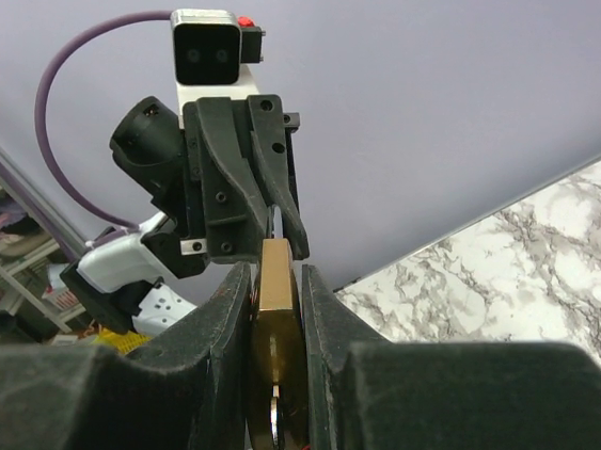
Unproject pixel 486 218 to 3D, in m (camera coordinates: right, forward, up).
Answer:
(0.344, 0.774, 0.013)

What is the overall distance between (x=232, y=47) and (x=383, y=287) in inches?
22.94

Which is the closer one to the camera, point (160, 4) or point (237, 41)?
point (237, 41)

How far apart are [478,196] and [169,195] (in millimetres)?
651

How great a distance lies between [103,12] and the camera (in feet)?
1.852

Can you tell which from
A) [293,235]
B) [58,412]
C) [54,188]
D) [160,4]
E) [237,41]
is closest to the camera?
[58,412]

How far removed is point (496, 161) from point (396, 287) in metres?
0.305

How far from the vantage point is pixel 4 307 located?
2.262m

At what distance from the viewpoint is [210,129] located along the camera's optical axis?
0.241 m

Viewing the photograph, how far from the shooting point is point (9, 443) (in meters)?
0.031

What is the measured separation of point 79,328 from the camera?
234.6cm

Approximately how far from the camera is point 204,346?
0.080 meters

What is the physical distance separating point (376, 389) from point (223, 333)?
0.057m

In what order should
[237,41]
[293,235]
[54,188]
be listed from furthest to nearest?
1. [54,188]
2. [237,41]
3. [293,235]

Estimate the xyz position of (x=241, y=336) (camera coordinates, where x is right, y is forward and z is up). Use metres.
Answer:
(-0.015, 0.105, -0.028)

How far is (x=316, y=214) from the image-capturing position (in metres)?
0.780

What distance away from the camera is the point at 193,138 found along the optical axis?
0.255 m

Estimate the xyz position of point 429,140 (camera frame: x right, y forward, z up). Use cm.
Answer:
(22.9, 74.2, 15.1)

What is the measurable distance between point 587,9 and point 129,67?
28.97 inches

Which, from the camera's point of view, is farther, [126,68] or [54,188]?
[54,188]

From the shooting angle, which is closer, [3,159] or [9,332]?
[3,159]

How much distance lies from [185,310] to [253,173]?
15.56 inches

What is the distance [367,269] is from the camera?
0.855 meters
